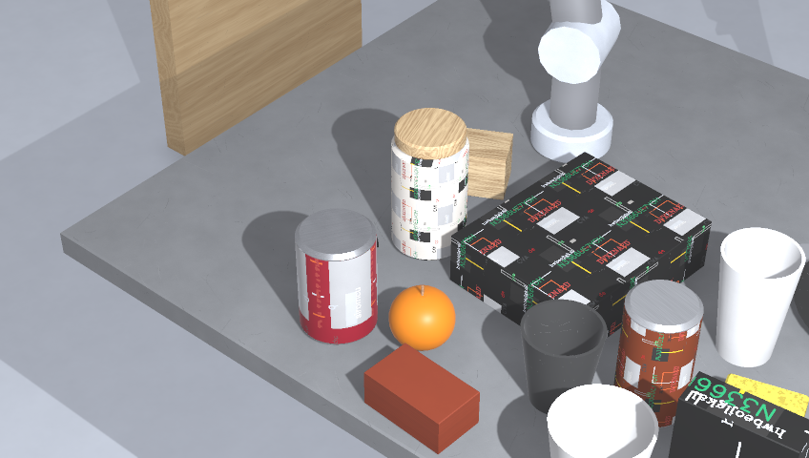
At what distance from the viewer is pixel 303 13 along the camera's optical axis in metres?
3.079

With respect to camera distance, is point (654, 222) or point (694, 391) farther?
point (654, 222)

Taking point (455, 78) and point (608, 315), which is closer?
point (608, 315)

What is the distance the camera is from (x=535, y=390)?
127.1cm

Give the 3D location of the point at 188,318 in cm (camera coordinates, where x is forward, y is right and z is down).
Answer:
(139.3, -20.8, 8.6)

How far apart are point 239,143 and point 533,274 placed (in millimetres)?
421

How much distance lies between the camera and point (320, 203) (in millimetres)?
1519

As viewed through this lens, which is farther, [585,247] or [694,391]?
[585,247]

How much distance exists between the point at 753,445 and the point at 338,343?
0.434 metres

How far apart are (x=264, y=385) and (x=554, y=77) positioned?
109.1 centimetres

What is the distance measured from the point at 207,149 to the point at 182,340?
101.3 cm

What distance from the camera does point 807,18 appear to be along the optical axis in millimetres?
3411

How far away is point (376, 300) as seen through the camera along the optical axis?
135.0 cm

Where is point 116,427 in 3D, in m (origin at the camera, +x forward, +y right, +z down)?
(2.387, -0.474, 0.327)

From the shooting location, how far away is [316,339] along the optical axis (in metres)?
1.350

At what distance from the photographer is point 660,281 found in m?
1.237

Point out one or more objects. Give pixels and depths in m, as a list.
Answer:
- jar (428, 182): 1.379 m
- block (488, 163): 1.498 m

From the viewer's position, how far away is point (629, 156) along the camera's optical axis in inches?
62.38
